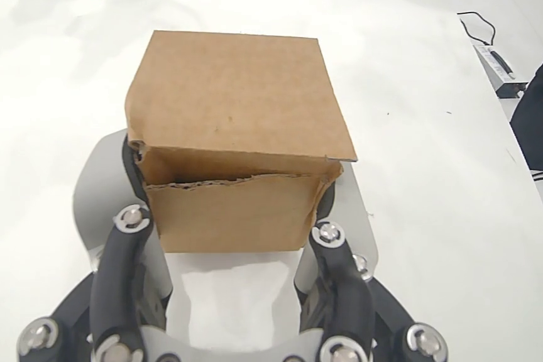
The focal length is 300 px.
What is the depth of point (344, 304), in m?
0.07
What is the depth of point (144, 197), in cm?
9.6
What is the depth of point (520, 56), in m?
1.44
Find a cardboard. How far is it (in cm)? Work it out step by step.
Location: (237, 129)
Endpoints: (130, 142), (351, 142)
Apparent span = 351 - 130 = 221 px
Actual span ~ 7.3 cm
Distance = focal length * actual span / apparent span = 300 * 7.3 / 221 = 9.9 cm
